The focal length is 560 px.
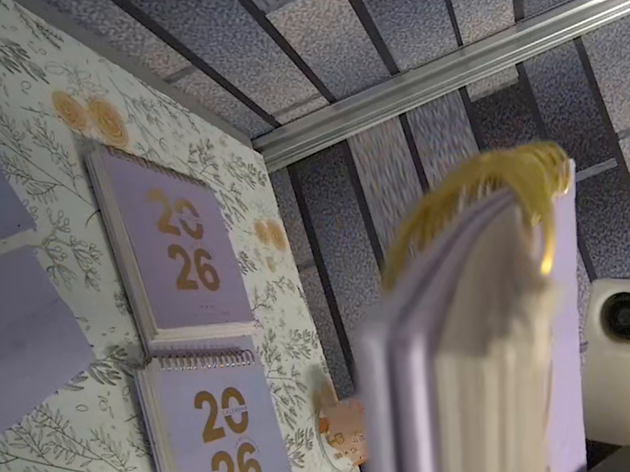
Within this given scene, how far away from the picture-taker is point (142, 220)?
48.8cm

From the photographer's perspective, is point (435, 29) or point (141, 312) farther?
point (435, 29)

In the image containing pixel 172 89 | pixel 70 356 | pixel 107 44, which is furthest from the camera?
pixel 172 89

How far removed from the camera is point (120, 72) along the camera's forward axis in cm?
58.0

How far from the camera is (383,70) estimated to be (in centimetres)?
79.6

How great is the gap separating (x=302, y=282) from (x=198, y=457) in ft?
1.423

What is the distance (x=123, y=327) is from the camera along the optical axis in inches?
17.48

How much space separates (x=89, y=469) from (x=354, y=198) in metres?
0.542

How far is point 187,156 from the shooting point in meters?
0.629

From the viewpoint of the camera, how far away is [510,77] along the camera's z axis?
0.779 meters

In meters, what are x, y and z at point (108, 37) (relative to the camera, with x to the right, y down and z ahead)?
(-0.176, -0.165, 0.623)

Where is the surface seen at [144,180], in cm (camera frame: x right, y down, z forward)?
(-12.6, -3.7, 51.4)

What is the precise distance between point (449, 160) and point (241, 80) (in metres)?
0.277

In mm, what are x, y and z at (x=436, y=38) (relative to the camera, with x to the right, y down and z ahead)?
(160, -236, 752)

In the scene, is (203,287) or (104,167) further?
(203,287)

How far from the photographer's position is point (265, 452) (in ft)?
1.659

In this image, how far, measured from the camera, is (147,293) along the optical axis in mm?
461

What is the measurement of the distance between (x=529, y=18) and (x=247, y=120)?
1.294ft

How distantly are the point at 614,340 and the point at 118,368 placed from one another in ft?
1.075

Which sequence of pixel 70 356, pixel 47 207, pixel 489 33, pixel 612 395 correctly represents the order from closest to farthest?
1. pixel 612 395
2. pixel 70 356
3. pixel 47 207
4. pixel 489 33

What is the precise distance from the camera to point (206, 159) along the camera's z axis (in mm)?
664

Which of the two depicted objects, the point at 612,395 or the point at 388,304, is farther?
the point at 612,395

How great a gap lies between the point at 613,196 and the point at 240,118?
49.7 centimetres
